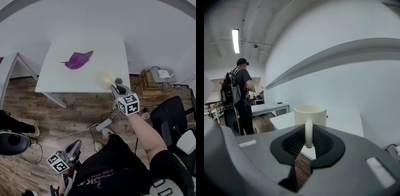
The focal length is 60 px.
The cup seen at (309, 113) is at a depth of 11 cm.
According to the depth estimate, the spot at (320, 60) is 68 cm from the camera.
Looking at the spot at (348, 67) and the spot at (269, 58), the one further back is the spot at (269, 58).
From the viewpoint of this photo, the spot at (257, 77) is 289 cm away.
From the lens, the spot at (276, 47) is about 157 cm away.
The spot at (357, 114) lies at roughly 43 cm from the camera.
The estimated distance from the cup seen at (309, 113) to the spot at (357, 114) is 66 cm.
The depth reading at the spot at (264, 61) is 280 cm.
